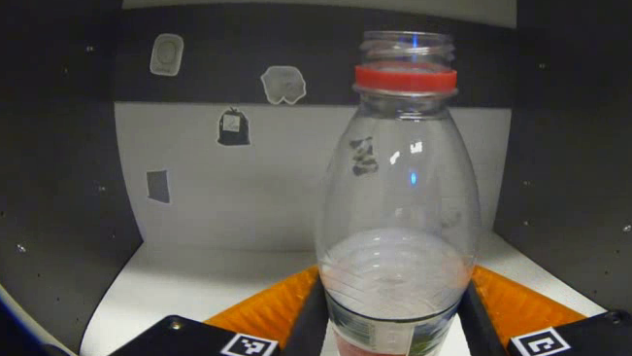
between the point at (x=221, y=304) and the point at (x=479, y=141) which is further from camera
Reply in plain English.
It's the point at (x=479, y=141).

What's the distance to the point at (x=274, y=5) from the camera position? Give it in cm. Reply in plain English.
Roughly 26.0 cm.

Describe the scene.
A clear plastic bottle with a red ring around its neck and no cap is held between a gripper's orange and black fingers. Behind it is a white and dark grey wall with several small stickers or cut-out pictures on it. Black-and-white square markers are visible on the gripper.

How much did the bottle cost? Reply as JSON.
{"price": null, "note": "The photo can't show what the bottle cost."}

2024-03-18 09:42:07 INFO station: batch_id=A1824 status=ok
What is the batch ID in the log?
The batch ID is A1824.

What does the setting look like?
It is an enclosed space with a white floor, a white and dark grey back wall, and dark sides.

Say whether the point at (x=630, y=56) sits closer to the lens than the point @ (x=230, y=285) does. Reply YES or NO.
YES

